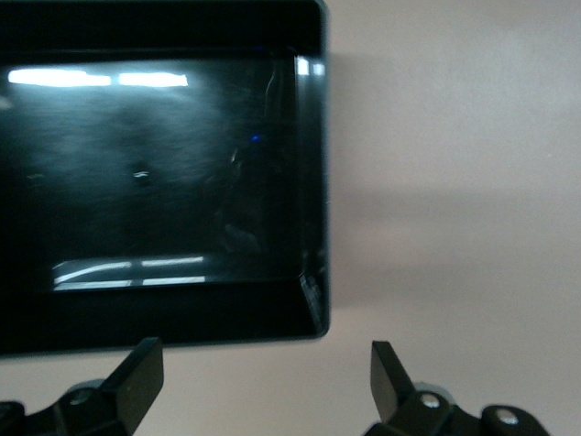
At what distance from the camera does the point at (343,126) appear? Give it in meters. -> 0.348 m
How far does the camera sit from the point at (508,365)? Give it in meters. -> 0.427 m
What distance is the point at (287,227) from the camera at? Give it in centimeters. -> 36.6 cm
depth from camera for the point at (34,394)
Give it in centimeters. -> 39.7 cm
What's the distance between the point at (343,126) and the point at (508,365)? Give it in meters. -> 0.355 m
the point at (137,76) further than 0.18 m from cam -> Yep
